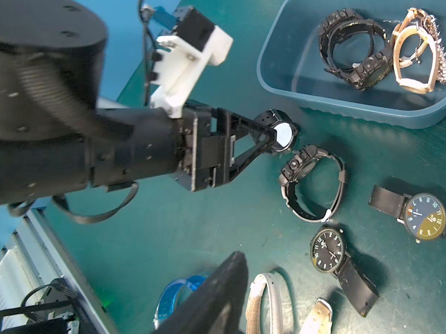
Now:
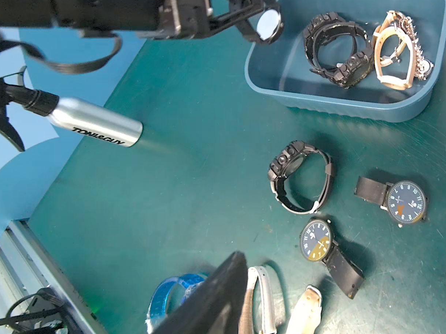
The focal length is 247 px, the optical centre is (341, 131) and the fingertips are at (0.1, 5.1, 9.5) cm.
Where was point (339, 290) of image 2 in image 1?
[350, 304]
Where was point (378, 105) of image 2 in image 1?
[397, 111]
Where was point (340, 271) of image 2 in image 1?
[353, 286]
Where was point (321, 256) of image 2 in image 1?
[332, 268]
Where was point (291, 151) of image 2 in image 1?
[304, 156]
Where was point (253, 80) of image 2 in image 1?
[264, 78]
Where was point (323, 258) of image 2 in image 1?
[335, 270]
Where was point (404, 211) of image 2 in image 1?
[423, 226]
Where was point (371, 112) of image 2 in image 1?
[389, 118]
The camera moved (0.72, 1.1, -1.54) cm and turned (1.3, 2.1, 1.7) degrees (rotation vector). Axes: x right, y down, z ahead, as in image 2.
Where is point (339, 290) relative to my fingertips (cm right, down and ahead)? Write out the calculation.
Same point in image 1: (350, 304)
Lens distortion: small
With the camera's turn undone = (350, 304) rotated by (-1.3, -2.1, -1.7) degrees = (346, 312)
Parallax in y = 312 − 290 = 22 px
Pixels from centre = 312 − 131 = 181 px
Depth = (focal length × move down − pixels from centre × move ahead) ÷ parallax = (247 × 1.1 − 181 × (-1.54)) ÷ 22 = (271.7 − (-278.74)) ÷ 22 = 550.44 ÷ 22 = 25.0 cm
Right of the camera ≈ -0.2 cm
Down from the camera ≈ 15.1 cm
Offset = (right, down, depth) − fingertips = (-0.2, 15.1, 25.0) − (0.1, 5.1, 9.5) = (-0.3, 10.0, 15.5) cm
Would the fingertips close on that exact spot? no
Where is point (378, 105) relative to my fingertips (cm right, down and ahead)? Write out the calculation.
Same point in image 1: (397, 111)
Lens distortion: small
With the camera's turn undone = (397, 111) rotated by (-1.3, -2.1, -1.7) degrees = (387, 115)
Parallax in y = 115 − 105 = 10 px
Pixels from centre = 115 − 131 = -16 px
Depth = (focal length × move down − pixels from centre × move ahead) ÷ parallax = (247 × 1.1 − (-16) × (-1.54)) ÷ 10 = (271.7 − 24.64) ÷ 10 = 247.06 ÷ 10 = 24.7 cm
Right of the camera ≈ 3.7 cm
Down from the camera ≈ -2.4 cm
Offset = (right, down, depth) − fingertips = (3.7, -2.4, 24.7) − (0.1, 5.1, 9.5) = (3.6, -7.5, 15.2) cm
Would the fingertips close on that exact spot? no
